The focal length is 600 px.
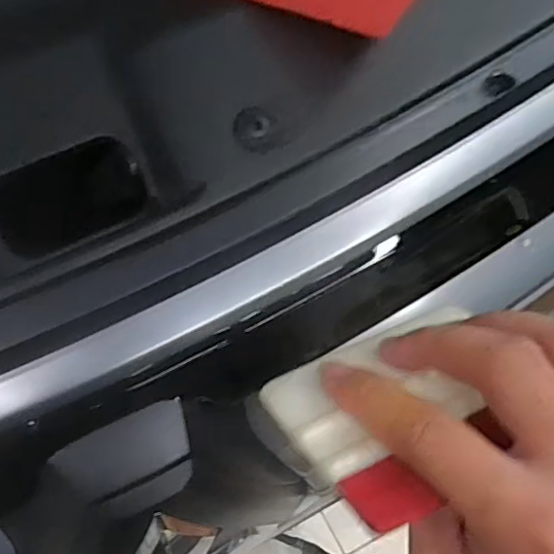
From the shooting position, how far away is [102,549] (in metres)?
0.259

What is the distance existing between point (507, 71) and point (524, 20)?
0.081 ft

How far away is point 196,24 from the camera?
268mm

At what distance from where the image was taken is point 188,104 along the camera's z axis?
26.2cm

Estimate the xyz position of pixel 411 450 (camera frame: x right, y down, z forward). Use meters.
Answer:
(0.043, 0.059, 0.200)

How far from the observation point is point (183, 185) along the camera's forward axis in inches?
10.12

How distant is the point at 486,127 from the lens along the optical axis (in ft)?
1.034

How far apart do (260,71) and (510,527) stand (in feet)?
0.631

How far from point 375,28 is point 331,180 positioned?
2.14 inches

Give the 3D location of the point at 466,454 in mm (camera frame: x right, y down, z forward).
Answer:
(58, 57, 193)

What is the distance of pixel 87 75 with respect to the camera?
256mm

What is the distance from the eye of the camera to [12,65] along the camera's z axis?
0.824 ft

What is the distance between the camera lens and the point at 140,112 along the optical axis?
0.848 feet

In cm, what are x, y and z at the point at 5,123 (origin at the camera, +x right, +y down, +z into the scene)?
(-10.9, -5.8, 24.3)

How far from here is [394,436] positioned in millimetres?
205

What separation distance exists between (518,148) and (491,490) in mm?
184
